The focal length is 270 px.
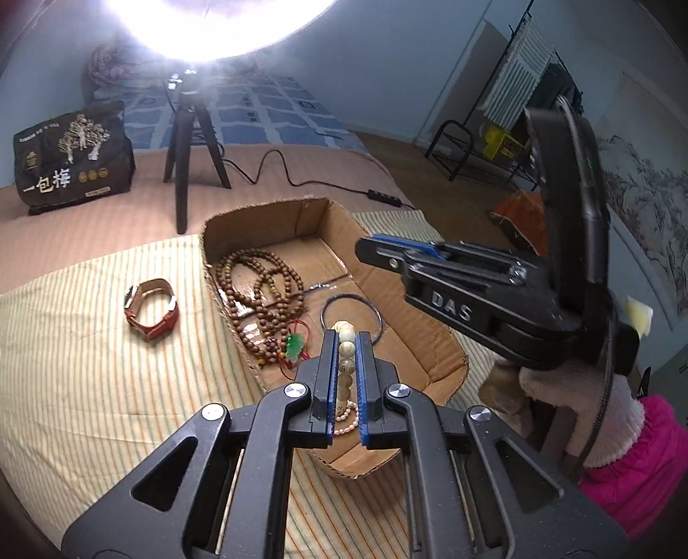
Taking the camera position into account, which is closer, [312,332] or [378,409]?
[378,409]

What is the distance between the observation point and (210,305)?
0.238 meters

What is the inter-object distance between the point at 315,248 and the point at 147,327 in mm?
214

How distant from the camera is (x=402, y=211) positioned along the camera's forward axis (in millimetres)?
466

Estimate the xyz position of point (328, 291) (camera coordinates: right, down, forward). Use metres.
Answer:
(-0.018, 0.023, 0.293)

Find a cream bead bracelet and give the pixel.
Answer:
(345,349)

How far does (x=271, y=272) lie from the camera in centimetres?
27.2

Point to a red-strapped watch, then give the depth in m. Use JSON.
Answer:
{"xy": [150, 308], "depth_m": 0.210}

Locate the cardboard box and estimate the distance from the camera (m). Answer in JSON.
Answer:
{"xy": [434, 344], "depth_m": 0.252}

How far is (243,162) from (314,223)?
0.212 metres

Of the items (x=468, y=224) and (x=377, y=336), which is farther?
(x=468, y=224)

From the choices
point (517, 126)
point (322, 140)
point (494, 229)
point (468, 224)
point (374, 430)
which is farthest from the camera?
point (517, 126)

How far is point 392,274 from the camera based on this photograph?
27.7 cm

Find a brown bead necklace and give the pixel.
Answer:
(262, 296)

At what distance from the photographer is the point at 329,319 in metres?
0.271

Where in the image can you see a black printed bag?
[72,158]

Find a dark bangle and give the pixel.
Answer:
(374, 309)

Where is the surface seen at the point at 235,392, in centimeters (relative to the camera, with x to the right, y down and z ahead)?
(-9.3, 10.3, 19.5)

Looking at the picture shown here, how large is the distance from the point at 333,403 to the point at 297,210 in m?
0.252

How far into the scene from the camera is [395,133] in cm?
179.0

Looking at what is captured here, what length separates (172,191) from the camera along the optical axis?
325 millimetres

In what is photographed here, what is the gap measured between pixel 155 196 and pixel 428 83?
192.5 cm

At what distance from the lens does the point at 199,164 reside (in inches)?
14.93
